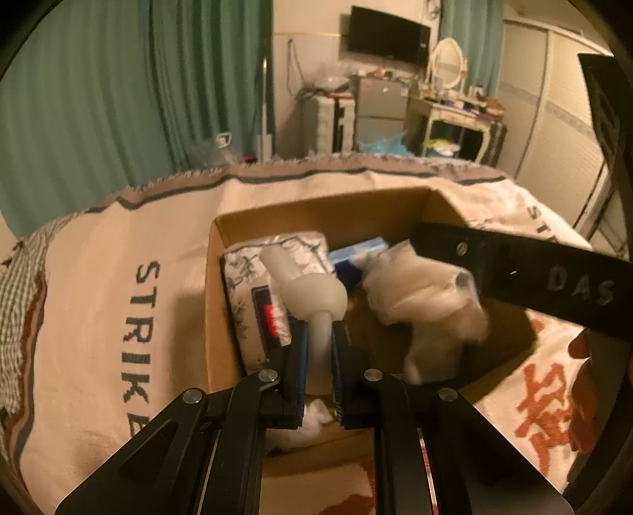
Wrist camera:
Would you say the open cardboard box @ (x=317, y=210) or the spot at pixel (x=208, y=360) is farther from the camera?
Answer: the open cardboard box @ (x=317, y=210)
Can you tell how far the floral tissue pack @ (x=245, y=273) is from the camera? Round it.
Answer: 17 centimeters
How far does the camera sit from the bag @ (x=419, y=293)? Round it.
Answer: 19 centimeters
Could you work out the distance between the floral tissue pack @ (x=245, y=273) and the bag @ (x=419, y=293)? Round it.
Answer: 14 centimeters
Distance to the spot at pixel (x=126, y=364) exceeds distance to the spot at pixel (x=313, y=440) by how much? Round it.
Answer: 3 centimeters
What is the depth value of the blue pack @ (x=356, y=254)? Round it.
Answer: 23 centimeters
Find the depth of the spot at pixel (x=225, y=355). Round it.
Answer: 14 centimeters
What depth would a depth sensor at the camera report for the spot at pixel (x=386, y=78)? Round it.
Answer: 129 centimeters
